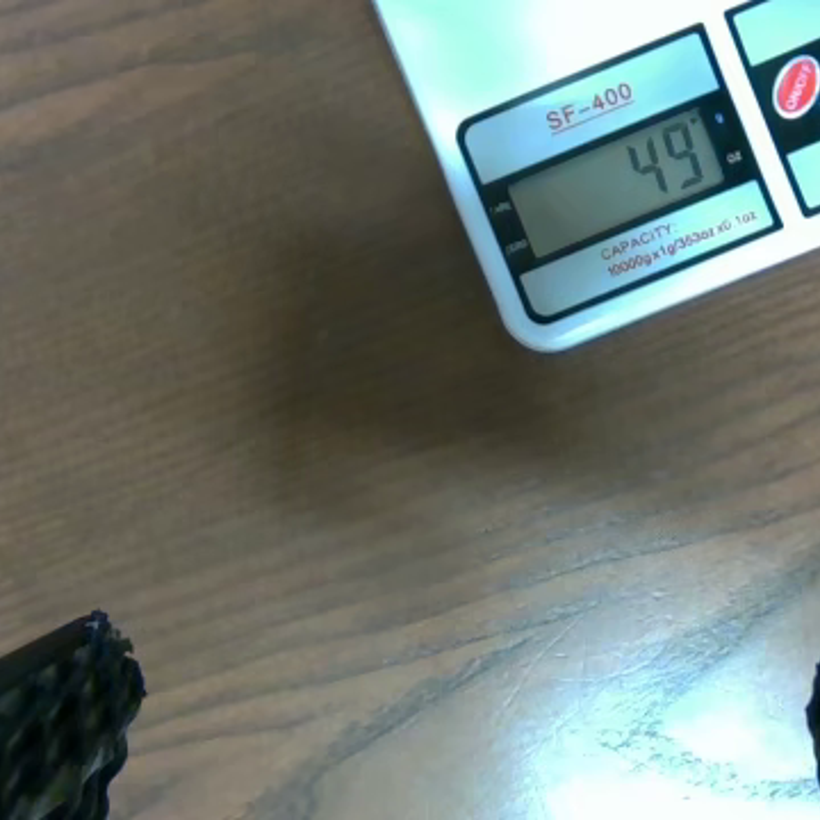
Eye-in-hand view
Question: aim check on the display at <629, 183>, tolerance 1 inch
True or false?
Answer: False.

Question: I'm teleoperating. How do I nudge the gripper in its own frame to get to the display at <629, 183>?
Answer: Right 3.9 cm, up 4.2 cm, forward 12.0 cm.

